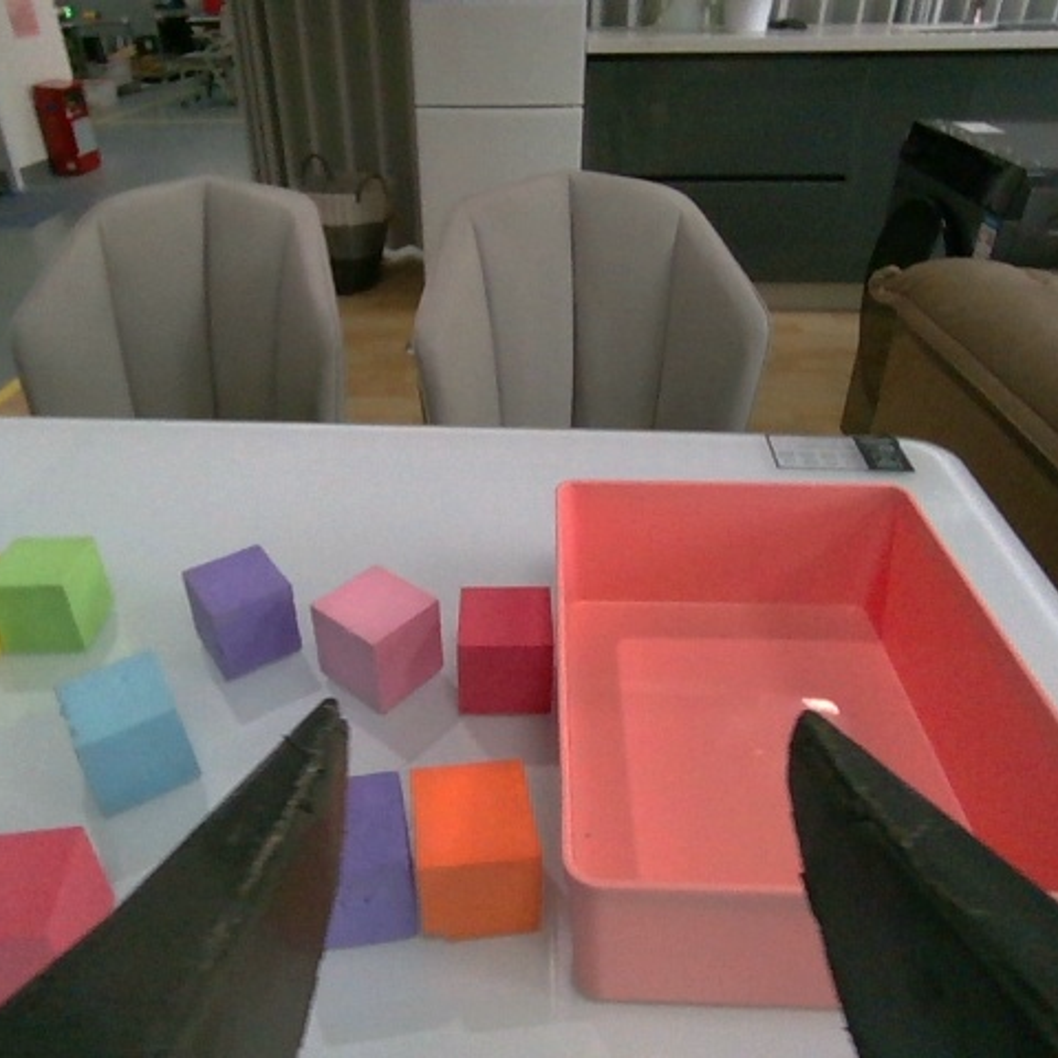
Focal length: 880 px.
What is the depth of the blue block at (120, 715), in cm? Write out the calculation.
Physical size: about 8.2 cm
Edge pixels: (103, 669), (152, 797)
Size in pixels = sqrt((152 - 103)^2 + (797 - 669)^2) = 137 px
Depth = focal length * physical size / size in pixels = 880 * 8.2 / 137 = 52.7 cm
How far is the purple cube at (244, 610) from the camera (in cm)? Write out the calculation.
Physical size: about 8.1 cm
Edge pixels: (225, 555), (264, 663)
Size in pixels = sqrt((264 - 225)^2 + (663 - 555)^2) = 115 px
Depth = focal length * physical size / size in pixels = 880 * 8.1 / 115 = 62.0 cm
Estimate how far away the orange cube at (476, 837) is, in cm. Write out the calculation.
Physical size: about 8.5 cm
Edge pixels: (470, 763), (484, 934)
Size in pixels = sqrt((484 - 470)^2 + (934 - 763)^2) = 172 px
Depth = focal length * physical size / size in pixels = 880 * 8.5 / 172 = 43.5 cm
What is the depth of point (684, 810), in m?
0.509
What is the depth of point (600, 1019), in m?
0.411
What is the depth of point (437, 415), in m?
1.166
